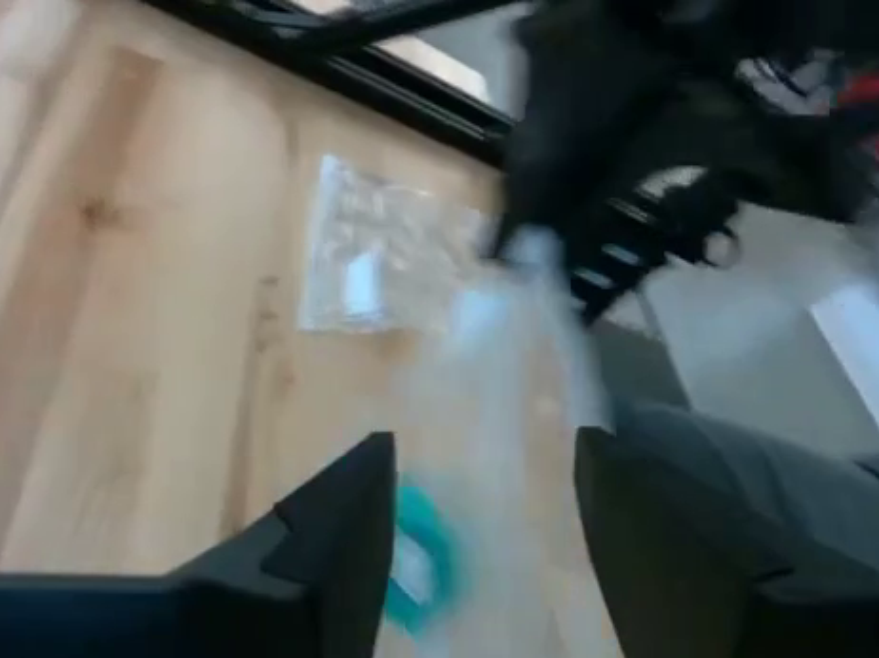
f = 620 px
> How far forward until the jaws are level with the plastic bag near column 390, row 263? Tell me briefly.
Roughly 12.9 inches ahead of the tips.
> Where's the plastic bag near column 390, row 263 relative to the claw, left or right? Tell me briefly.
Left, judging by the image.
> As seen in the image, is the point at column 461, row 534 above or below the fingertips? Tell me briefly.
In the image, the point at column 461, row 534 is below the fingertips.
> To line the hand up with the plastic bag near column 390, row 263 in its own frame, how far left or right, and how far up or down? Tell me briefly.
Go 1.3 inches left and 1.4 inches down.
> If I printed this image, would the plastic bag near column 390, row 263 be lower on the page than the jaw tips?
No.
